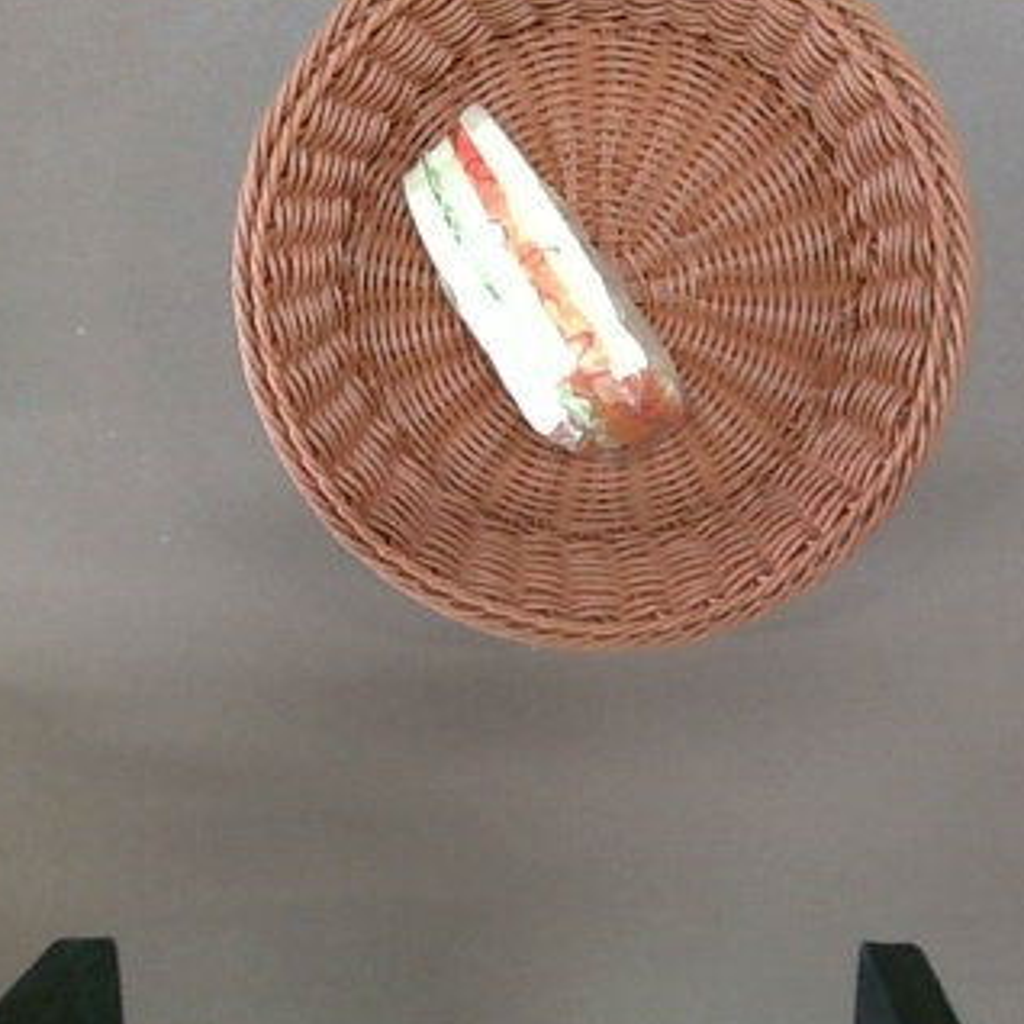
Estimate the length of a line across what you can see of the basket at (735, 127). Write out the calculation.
True size ~ 28.8 cm
Edge pixels: (236, 270), (970, 270)
Apparent size = 970 - 236 = 734 px
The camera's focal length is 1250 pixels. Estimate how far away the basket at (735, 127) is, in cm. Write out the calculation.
Distance from the camera = focal length * true size / apparent size = 1250 * 28.8 / 734 = 49.0 cm
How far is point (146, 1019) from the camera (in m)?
0.651
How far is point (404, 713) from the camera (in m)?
0.602
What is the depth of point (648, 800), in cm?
61.3
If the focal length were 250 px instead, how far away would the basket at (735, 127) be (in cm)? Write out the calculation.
Distance from the camera = focal length * true size / apparent size = 250 * 28.8 / 734 = 9.8 cm
